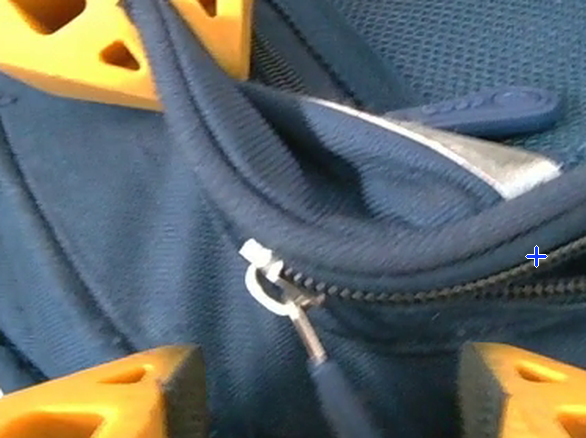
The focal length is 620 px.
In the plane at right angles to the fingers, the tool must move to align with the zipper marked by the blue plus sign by 0.03 metres right and 0.02 metres up.
